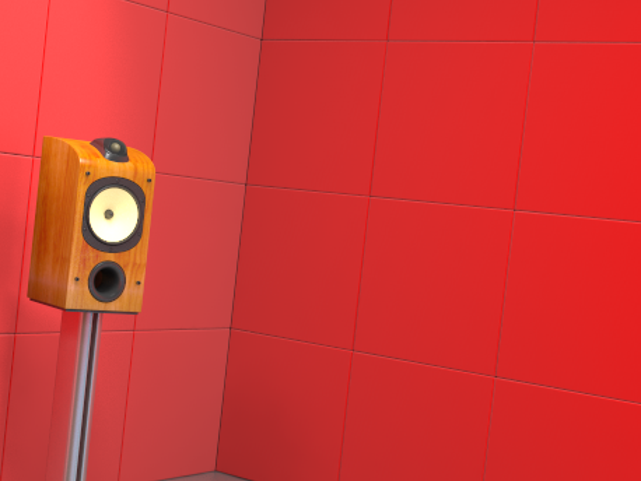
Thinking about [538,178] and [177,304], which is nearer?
[538,178]

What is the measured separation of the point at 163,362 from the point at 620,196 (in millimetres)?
1516

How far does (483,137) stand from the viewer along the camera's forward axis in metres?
3.78

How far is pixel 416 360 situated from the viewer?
12.7 ft

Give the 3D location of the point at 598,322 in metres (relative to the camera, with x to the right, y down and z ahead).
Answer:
(0.78, 0.23, 3.57)

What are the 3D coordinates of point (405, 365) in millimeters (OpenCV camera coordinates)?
(263, 392, 3900)

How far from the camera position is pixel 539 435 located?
3646 millimetres

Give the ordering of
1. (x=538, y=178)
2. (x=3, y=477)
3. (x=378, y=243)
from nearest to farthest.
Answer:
(x=3, y=477) → (x=538, y=178) → (x=378, y=243)

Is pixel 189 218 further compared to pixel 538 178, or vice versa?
pixel 189 218

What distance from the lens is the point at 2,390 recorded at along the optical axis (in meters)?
3.42

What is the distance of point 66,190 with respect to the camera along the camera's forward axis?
292cm

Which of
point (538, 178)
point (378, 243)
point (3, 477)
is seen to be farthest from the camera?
point (378, 243)

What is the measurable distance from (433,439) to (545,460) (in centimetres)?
36

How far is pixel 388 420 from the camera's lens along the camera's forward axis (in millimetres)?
3923

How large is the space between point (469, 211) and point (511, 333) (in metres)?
0.39

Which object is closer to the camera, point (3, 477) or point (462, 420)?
point (3, 477)

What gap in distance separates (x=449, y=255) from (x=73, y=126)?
120 cm

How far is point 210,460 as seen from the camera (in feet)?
14.0

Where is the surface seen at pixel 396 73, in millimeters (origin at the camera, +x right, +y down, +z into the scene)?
(240, -530, 3958)

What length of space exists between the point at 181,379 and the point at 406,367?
754 mm

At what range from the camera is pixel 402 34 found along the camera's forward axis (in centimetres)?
395

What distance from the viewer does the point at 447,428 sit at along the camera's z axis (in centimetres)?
381

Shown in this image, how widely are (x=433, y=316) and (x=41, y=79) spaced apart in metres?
1.38
